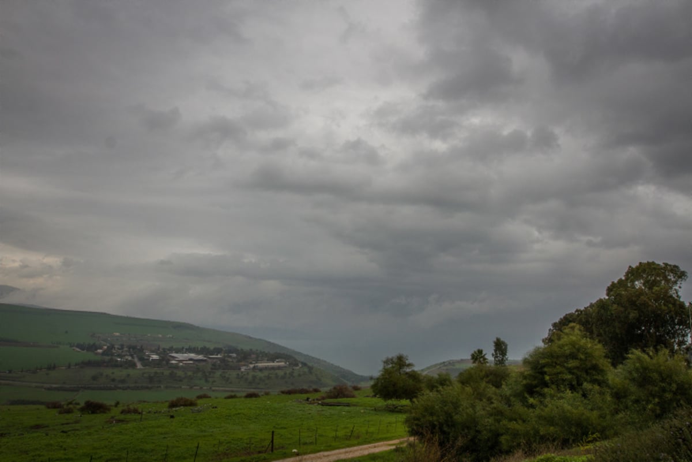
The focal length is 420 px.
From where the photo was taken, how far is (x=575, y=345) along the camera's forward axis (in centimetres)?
3859

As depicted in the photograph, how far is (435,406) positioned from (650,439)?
20.2 m

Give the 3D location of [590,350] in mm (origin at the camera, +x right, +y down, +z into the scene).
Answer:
(21957, 10681, 38094)

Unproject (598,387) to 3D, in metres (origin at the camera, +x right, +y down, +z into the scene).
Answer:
(20.09, 12.40, 33.75)

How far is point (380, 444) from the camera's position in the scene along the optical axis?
43.8 m

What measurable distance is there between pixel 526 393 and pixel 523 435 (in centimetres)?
1221

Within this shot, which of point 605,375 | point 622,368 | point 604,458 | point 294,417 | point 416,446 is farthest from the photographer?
point 294,417

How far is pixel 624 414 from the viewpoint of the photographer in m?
26.8

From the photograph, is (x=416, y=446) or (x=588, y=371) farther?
(x=588, y=371)

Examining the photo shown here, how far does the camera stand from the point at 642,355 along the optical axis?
2831cm

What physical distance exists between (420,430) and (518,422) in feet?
25.0

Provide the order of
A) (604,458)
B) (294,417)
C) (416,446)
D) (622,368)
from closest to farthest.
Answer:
(604,458)
(416,446)
(622,368)
(294,417)

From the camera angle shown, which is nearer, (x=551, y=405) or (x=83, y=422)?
(x=551, y=405)

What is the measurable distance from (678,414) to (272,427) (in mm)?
48171

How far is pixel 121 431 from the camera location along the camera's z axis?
54875 mm

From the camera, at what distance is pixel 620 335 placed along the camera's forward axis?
72375mm

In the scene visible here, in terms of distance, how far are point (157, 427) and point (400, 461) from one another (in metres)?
48.6

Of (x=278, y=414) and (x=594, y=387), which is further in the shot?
(x=278, y=414)

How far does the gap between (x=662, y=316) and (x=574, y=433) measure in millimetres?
57608

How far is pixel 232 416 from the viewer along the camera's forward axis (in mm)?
67188

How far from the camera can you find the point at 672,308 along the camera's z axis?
225 ft

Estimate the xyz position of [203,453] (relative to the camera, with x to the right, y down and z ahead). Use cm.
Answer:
(-1378, 2154, 4116)

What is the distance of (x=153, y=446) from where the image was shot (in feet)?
148
